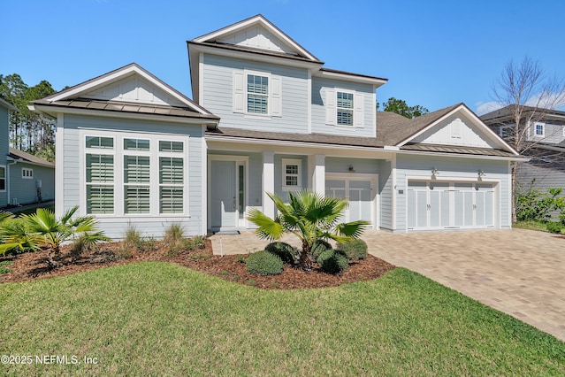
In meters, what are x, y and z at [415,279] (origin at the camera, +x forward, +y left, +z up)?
(5.75, -2.81, -1.92)

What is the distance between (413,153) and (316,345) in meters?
10.5

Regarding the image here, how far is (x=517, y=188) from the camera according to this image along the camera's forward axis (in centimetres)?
1833

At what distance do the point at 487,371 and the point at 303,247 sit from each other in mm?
3568

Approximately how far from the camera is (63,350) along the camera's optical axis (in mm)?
3293

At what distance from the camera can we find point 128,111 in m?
8.33

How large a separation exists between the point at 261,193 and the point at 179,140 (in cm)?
396

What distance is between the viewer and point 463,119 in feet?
42.8

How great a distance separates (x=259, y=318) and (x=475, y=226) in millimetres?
13345

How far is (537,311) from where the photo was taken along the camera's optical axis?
4454 millimetres

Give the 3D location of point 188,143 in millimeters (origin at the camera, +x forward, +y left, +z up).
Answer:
(9096, 3145, 1499)

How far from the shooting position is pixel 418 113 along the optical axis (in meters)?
38.7

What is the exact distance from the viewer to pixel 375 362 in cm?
319

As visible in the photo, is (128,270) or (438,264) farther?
(438,264)

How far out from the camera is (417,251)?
8.47 m

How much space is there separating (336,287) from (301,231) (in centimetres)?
127

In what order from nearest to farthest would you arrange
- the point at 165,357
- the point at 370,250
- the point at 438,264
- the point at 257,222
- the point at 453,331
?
the point at 165,357 → the point at 453,331 → the point at 257,222 → the point at 438,264 → the point at 370,250

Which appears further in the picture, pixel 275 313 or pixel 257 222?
pixel 257 222

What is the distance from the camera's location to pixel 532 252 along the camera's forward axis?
869 centimetres

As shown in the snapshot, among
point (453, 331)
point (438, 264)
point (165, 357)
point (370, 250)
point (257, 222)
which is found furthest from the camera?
point (370, 250)

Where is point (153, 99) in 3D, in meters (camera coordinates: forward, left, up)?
(9.23, 4.40, 3.03)

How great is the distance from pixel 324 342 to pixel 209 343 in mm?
1476

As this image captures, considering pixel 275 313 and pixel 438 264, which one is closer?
pixel 275 313
